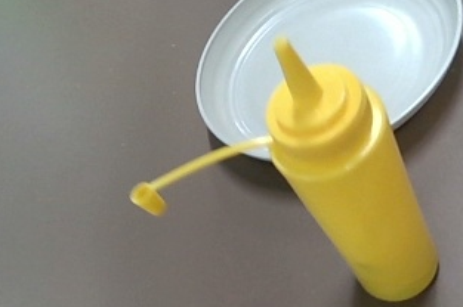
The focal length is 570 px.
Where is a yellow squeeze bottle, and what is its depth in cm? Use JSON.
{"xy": [333, 146], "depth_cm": 20.1}
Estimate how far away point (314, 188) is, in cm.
21.5
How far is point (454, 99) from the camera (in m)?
0.37
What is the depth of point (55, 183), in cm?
47.8
